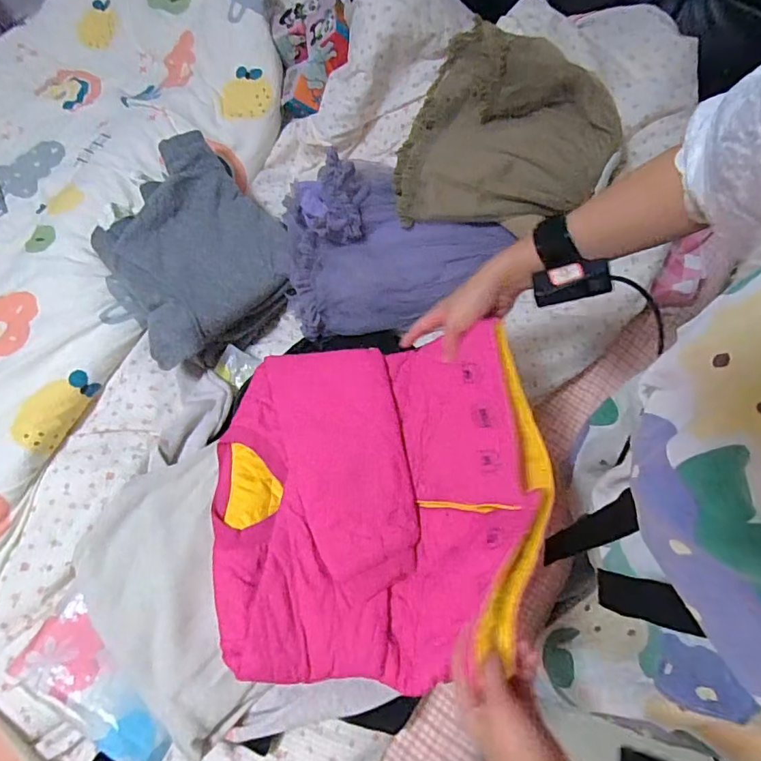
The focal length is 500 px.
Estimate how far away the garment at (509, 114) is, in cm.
80.9
